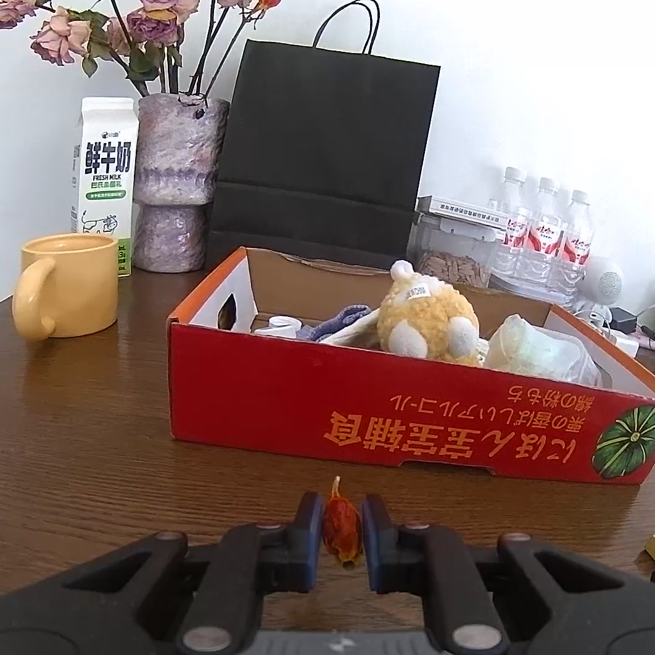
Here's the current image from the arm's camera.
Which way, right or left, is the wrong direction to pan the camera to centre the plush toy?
left
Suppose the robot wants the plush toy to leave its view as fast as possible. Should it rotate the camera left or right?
left
